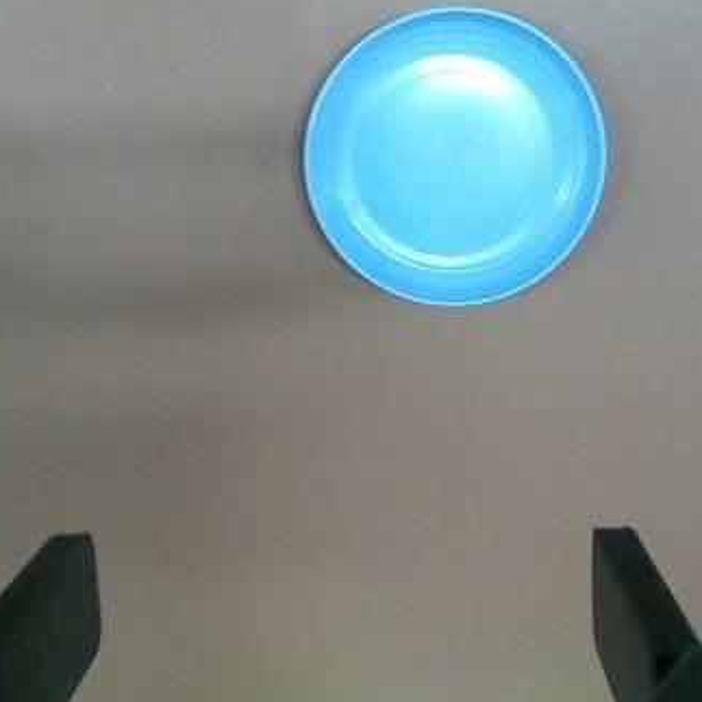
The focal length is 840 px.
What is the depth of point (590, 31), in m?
0.55
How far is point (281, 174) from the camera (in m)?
0.58
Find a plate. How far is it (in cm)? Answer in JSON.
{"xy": [455, 153], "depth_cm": 56.6}
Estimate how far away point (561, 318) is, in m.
0.60
